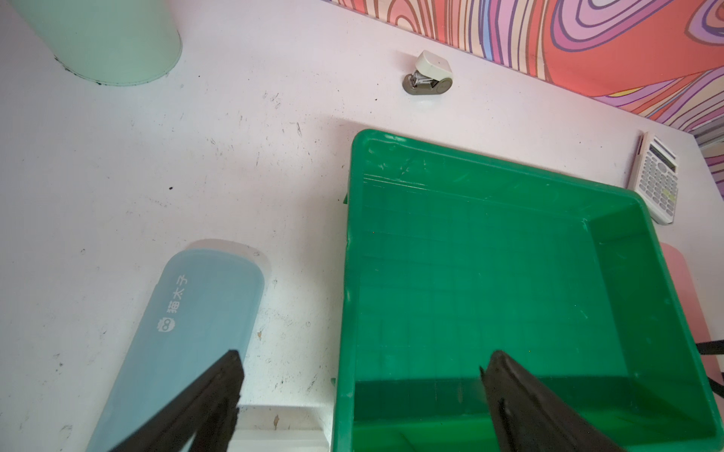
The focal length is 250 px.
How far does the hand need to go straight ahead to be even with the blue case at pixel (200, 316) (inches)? 3.0
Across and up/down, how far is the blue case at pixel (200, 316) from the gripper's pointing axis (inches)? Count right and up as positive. (-4.8, -2.2)
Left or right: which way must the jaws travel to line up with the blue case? left
